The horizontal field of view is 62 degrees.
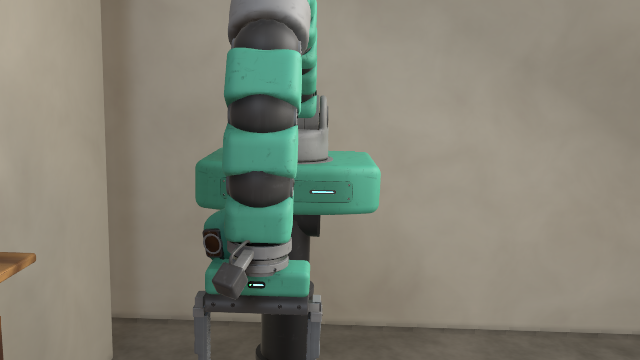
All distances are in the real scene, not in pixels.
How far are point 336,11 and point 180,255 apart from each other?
147.7 centimetres

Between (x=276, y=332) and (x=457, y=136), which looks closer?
(x=276, y=332)

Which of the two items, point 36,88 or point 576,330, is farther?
point 576,330

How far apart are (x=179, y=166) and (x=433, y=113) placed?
4.310 feet

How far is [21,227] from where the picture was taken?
5.405ft

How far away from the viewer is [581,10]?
2.58 meters

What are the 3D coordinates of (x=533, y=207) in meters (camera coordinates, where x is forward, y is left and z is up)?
(2.750, -1.103, -0.142)

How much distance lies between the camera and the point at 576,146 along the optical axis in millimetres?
2696

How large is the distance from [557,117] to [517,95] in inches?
9.22

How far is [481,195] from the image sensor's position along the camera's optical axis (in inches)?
107.88

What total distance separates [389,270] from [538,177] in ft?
2.96

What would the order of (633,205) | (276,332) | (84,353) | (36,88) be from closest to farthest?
(276,332) → (36,88) → (84,353) → (633,205)

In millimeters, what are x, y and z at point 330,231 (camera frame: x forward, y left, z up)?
(2774, -55, -268)

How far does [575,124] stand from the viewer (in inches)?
105.40

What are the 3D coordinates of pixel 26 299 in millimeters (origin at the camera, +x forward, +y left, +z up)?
(1690, 931, -379)

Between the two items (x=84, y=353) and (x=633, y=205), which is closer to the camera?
(x=84, y=353)

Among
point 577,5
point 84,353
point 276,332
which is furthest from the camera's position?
point 577,5

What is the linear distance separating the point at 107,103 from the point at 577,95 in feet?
7.70

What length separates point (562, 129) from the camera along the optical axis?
2682 mm

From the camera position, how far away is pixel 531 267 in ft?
9.20

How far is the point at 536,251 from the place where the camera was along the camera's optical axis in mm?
2790

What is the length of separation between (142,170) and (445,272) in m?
1.66

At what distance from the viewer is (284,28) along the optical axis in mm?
569
